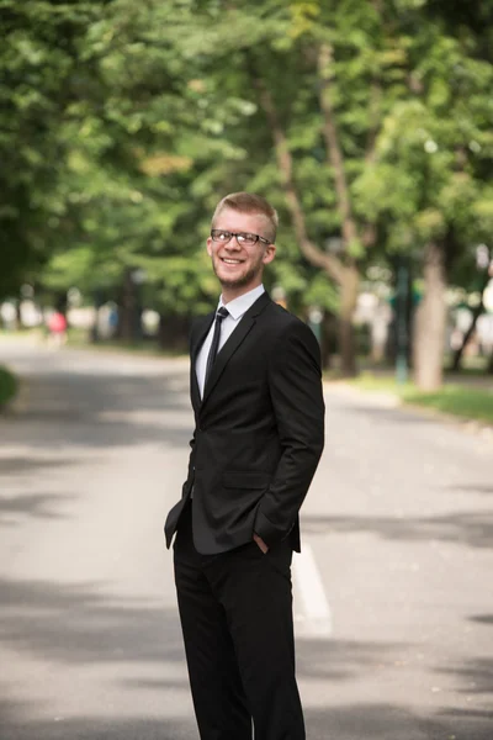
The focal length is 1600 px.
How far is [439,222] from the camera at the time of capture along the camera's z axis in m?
33.2

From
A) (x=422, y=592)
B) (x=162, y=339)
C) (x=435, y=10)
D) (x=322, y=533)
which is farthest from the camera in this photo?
(x=162, y=339)

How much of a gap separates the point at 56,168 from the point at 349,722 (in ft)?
61.1

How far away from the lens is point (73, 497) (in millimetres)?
14688

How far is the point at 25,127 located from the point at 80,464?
5.84 m

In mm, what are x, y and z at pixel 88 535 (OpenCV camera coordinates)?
(-1187, 1243, 11984)

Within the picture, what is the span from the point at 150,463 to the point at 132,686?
1114cm

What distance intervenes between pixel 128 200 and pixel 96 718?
39051 mm

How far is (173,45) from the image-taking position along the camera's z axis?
66.5 ft

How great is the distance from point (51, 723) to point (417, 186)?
2744cm

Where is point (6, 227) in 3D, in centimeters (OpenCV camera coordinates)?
(-456, -271, 3039)

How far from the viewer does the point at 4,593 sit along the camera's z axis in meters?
9.49

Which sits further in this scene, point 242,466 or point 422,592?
point 422,592

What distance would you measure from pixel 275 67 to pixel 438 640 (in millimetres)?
36908

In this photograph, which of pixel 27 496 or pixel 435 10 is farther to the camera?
pixel 435 10

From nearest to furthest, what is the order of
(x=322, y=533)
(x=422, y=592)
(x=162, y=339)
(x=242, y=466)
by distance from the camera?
(x=242, y=466) → (x=422, y=592) → (x=322, y=533) → (x=162, y=339)

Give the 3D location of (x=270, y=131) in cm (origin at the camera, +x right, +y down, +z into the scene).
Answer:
(70, -698, 4681)

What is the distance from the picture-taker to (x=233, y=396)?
4629 millimetres

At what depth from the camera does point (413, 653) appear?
25.5 ft

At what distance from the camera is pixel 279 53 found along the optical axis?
1689 inches

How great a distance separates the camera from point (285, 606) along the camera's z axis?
472cm

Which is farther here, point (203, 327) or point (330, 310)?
point (330, 310)

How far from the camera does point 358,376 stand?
43.7 meters
